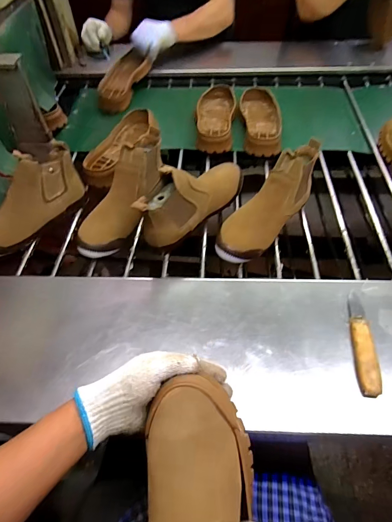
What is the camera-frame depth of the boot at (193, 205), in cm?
64.3
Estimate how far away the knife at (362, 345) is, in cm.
48.7
